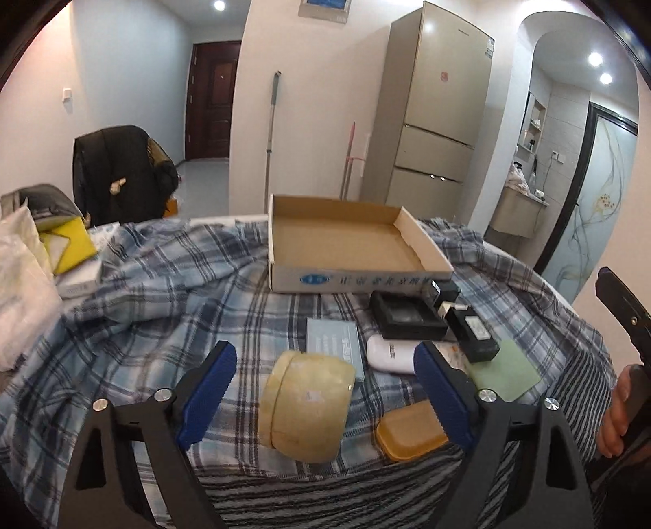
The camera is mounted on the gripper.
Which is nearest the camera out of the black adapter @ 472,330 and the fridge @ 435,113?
the black adapter
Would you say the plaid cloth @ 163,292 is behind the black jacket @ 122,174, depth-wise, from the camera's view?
no
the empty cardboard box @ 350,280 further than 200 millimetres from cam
yes
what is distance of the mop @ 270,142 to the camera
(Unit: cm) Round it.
142 centimetres
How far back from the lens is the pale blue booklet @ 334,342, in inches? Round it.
8 inches
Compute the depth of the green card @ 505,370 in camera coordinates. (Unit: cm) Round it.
19 centimetres
